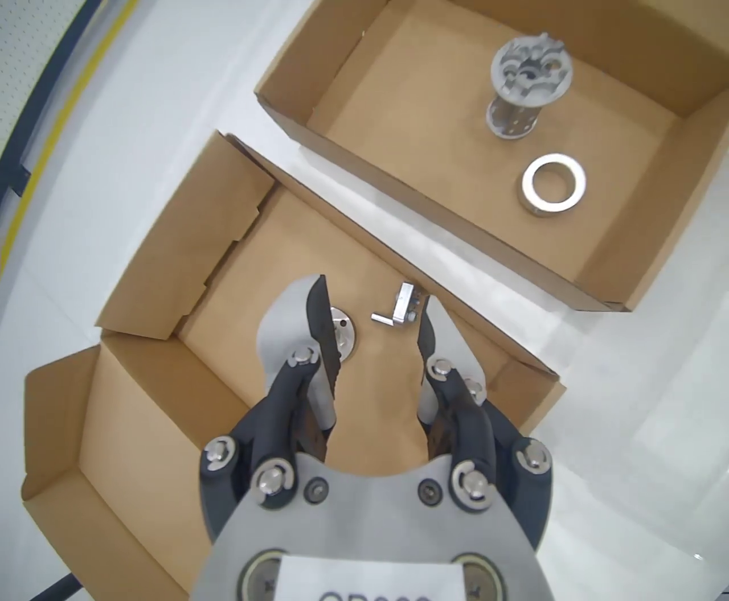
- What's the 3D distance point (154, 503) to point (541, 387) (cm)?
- 35.8 centimeters.
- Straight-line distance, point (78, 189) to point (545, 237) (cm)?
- 55.3 centimeters.
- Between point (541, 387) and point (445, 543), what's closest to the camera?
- Point (445, 543).
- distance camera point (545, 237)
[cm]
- 22.9 centimeters.
